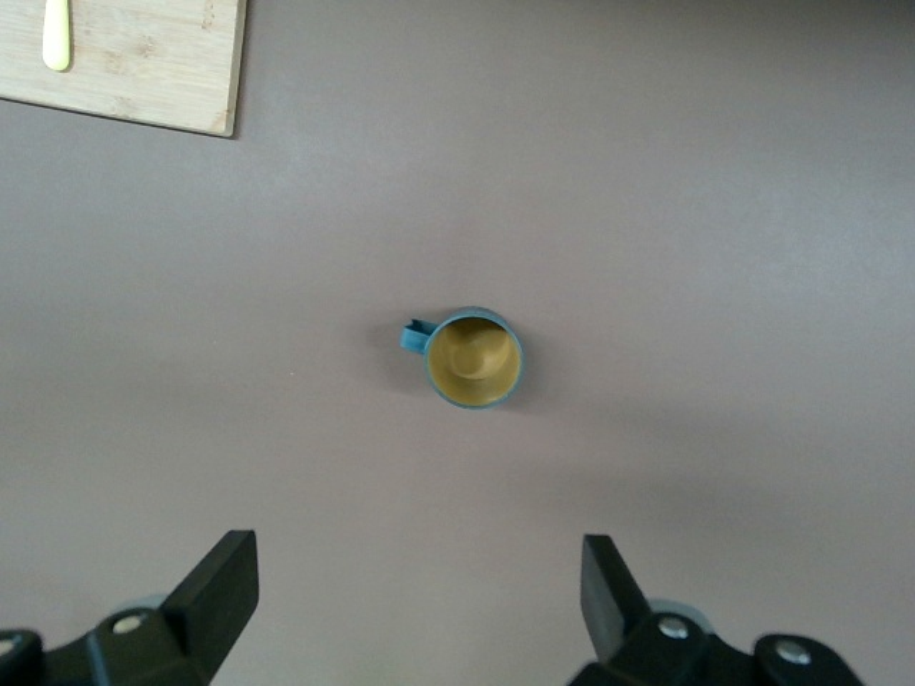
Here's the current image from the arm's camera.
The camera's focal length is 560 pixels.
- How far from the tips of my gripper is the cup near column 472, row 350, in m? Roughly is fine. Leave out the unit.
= 0.40
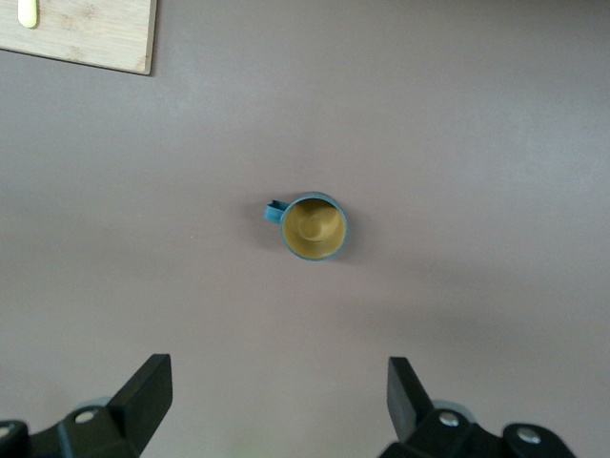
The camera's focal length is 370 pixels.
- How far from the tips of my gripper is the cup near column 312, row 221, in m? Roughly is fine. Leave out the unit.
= 0.40
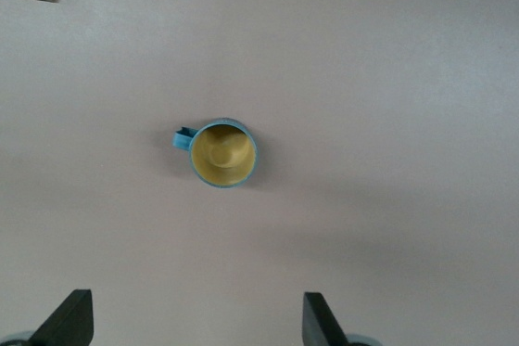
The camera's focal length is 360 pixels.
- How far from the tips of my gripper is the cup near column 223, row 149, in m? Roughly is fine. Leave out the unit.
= 0.38
